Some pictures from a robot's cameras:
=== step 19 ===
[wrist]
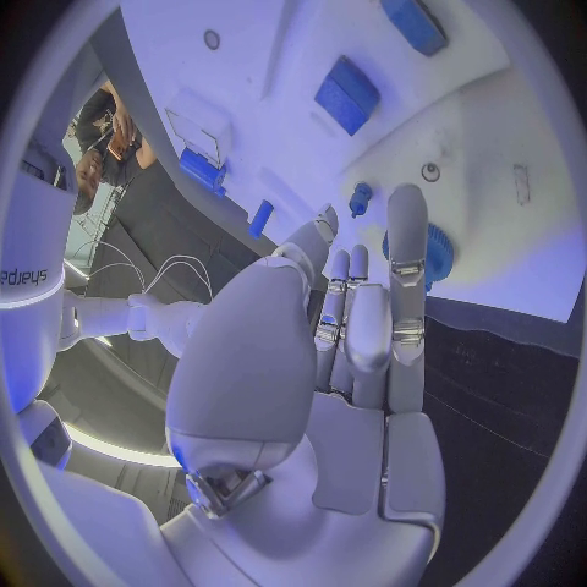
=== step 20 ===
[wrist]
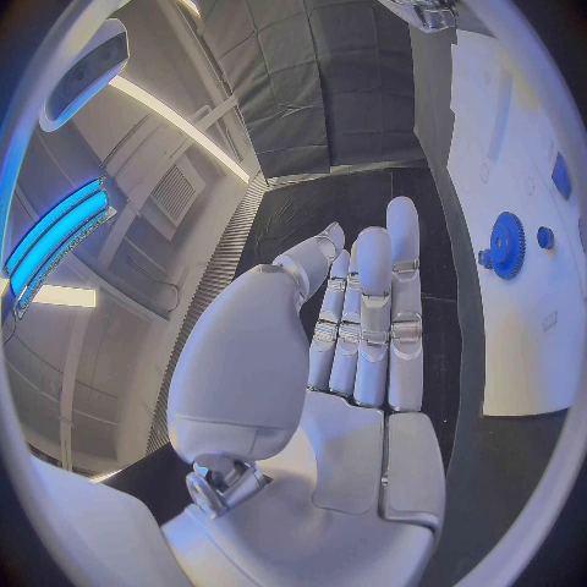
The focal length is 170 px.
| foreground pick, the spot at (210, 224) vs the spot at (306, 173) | The spot at (306, 173). |
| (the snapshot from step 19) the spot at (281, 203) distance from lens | 18.7 cm. |
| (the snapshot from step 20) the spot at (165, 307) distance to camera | 126.9 cm. |
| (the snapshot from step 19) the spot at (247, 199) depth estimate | 24.4 cm. |
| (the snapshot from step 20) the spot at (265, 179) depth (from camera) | 137.0 cm. |
